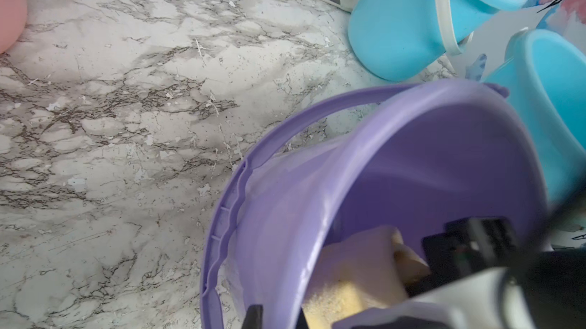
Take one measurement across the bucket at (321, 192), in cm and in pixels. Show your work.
True size ≈ 20.2 cm
Opposite edges: (200, 302), (513, 111)
Size in the image = √((513 - 200)² + (302 - 111)²) = 367 px
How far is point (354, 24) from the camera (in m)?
0.43
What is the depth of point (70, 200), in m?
0.23
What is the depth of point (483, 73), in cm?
56.8
